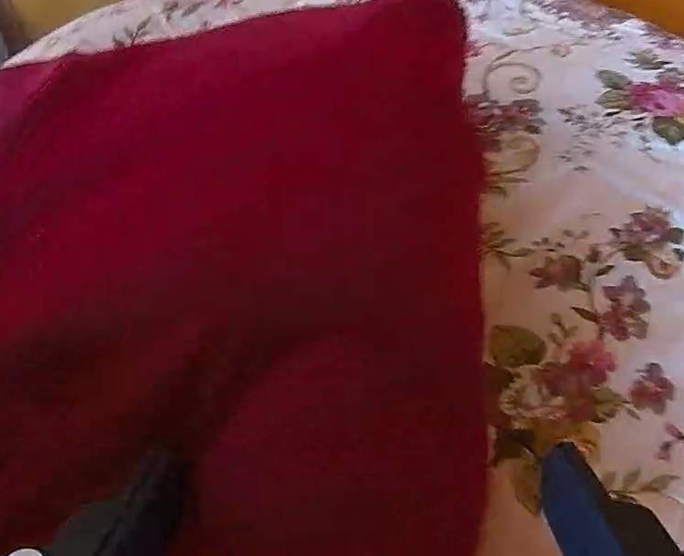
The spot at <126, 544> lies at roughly 7.7 centimeters from the camera.
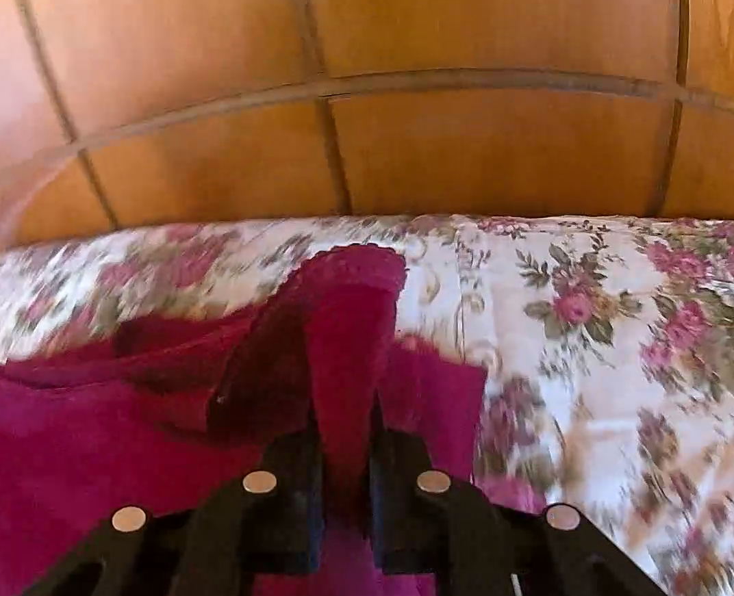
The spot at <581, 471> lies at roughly 20.1 centimeters from the camera.
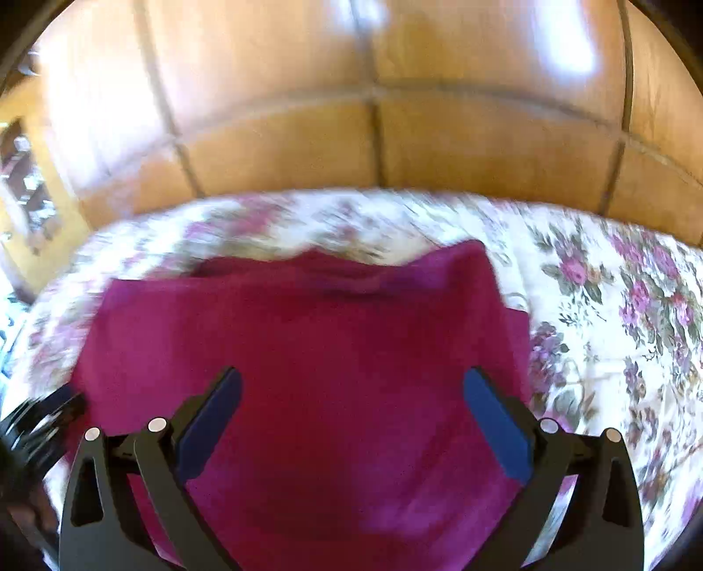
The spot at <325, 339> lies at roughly 15.3 centimeters from the camera.
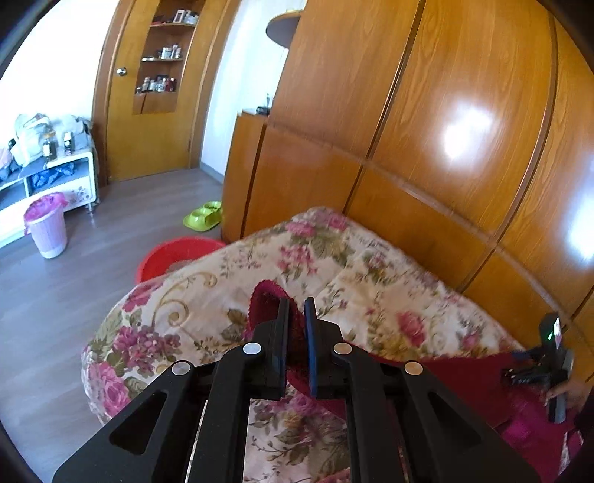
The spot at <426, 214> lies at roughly 48.1 centimeters from the camera.
